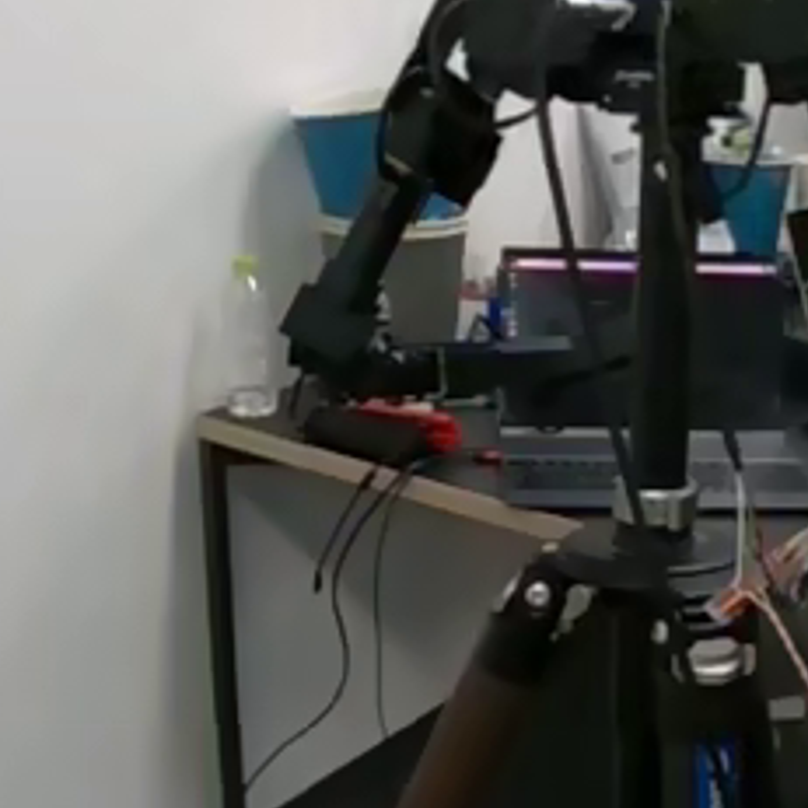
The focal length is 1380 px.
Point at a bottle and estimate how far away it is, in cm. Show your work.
Pixel: (246, 334)
Edges: (248, 257), (248, 417)
Size in pixels = 417 - 257 = 160 px
Physical size ≈ 20.8 cm
Distance = focal length × physical size / size in pixels = 1380 × 20.8 / 160 = 179.4 cm
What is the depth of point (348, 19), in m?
1.844
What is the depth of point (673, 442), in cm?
70.2
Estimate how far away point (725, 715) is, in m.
0.686
